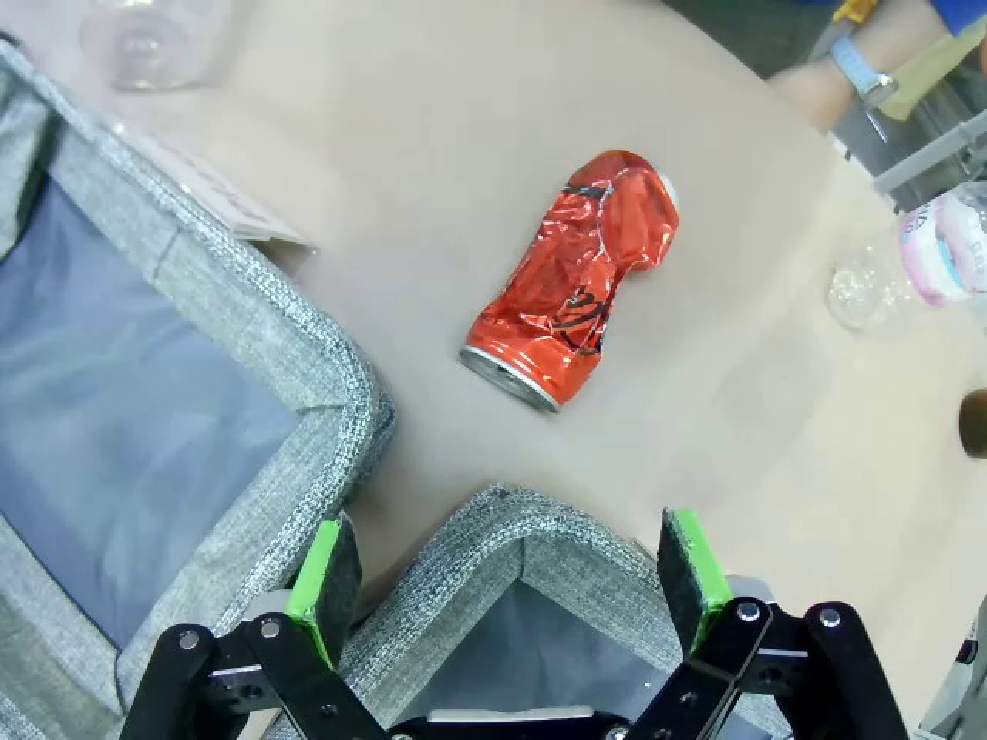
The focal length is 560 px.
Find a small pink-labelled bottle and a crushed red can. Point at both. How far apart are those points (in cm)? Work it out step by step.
Small pink-labelled bottle: pixel (947, 247), depth ≈ 20.2 cm
Crushed red can: pixel (574, 279), depth ≈ 23.2 cm
Offset across the image ≈ 18.8 cm
Depth offset = 23.2 - 20.2 = 3.0 cm
Distance = √(offset across the image² + depth offset²) = √(18.8² + 3.0²) = 19.0 cm
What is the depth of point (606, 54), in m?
0.301
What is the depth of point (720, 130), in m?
0.306
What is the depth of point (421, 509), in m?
0.250
